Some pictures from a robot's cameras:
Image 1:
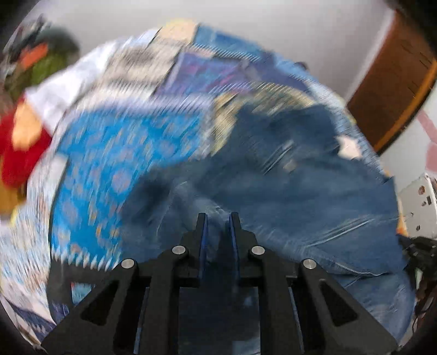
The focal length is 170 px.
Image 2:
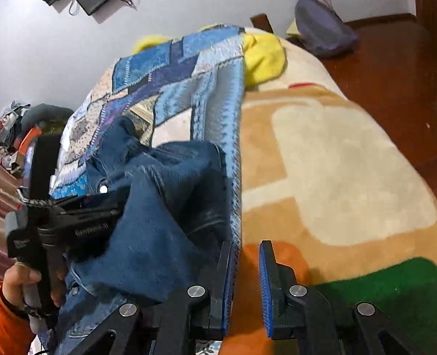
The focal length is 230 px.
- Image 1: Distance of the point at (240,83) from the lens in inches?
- approx. 12.9 inches
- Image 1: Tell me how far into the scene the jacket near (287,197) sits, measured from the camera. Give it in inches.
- approx. 8.4 inches
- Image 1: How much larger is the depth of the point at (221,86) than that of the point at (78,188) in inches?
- approx. 6.2 inches
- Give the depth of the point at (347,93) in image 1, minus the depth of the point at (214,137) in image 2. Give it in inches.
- 51.1 inches
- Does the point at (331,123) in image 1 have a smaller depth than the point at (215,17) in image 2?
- yes
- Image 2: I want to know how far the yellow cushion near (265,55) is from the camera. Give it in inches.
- approx. 15.8 inches
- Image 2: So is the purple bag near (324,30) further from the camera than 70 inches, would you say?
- no
